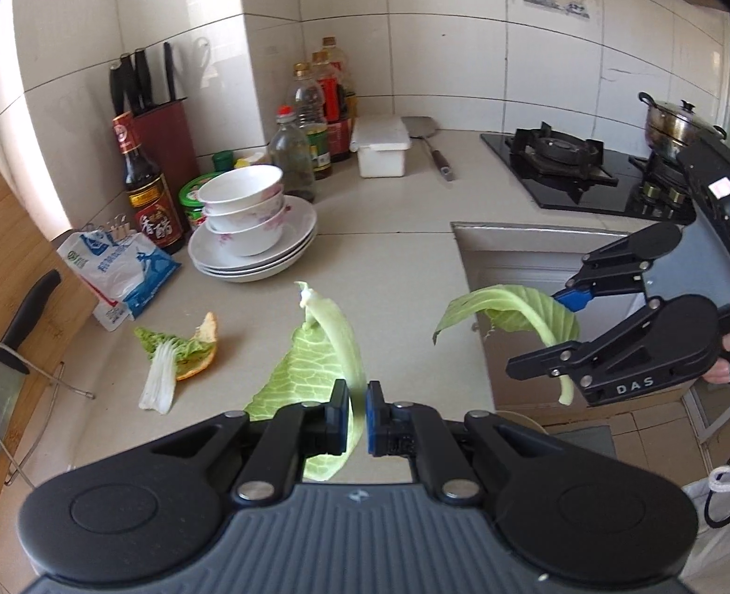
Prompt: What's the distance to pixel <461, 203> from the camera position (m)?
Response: 0.560 metres

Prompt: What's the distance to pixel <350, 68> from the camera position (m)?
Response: 0.805 metres

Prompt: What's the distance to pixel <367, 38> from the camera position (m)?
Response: 0.746 metres

